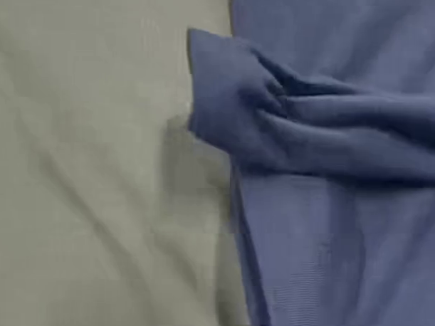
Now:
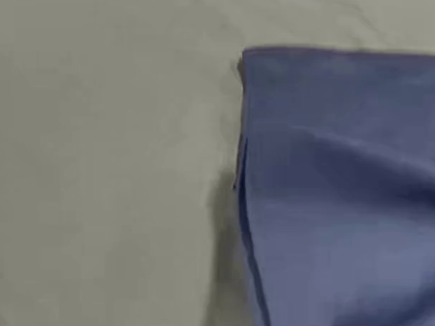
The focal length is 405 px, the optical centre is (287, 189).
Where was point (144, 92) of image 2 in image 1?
out of view
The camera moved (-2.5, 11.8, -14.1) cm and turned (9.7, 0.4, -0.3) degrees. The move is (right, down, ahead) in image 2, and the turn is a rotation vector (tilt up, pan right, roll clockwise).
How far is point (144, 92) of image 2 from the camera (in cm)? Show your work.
Match in image 1: out of view, so can't triangulate
Depth by eye ≈ 27.1 cm
